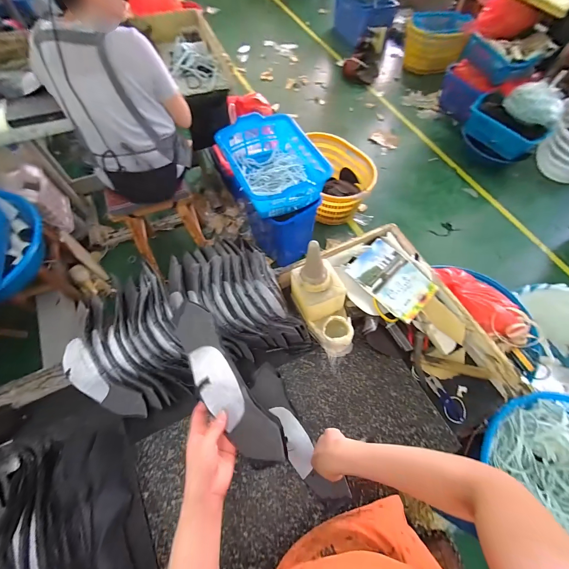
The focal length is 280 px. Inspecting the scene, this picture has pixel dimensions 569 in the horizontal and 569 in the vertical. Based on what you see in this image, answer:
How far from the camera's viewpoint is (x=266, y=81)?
2442mm

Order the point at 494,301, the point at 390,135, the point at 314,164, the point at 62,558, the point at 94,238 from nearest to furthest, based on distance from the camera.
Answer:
the point at 62,558, the point at 494,301, the point at 314,164, the point at 94,238, the point at 390,135

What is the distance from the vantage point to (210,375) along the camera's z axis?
0.457 metres

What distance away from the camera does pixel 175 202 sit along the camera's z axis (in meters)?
1.294

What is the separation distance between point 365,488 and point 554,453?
0.600 meters

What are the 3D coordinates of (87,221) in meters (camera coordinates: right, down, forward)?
(-1.185, -0.378, 1.766)

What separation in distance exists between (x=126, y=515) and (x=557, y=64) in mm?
3008

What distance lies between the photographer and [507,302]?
875mm

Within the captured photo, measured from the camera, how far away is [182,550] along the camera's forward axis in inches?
13.45

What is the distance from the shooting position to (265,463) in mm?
430

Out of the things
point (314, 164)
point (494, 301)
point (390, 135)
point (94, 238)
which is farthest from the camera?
point (390, 135)

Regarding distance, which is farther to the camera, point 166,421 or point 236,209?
point 236,209

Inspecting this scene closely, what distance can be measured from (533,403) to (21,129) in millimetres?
2039

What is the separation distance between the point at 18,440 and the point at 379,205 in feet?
6.937

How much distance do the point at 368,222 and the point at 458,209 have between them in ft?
1.962

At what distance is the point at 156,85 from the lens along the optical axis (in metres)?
0.922

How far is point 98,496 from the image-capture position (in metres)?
0.512

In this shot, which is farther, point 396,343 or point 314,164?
point 314,164

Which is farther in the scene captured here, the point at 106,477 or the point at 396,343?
the point at 396,343

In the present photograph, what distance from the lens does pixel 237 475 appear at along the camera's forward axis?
22.47 inches

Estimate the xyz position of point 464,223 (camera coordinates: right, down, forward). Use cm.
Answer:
(117.2, -39.1, 177.8)

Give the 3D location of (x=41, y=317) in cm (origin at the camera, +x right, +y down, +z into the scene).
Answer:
(-108.5, 15.4, 129.6)

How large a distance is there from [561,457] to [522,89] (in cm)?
204.5
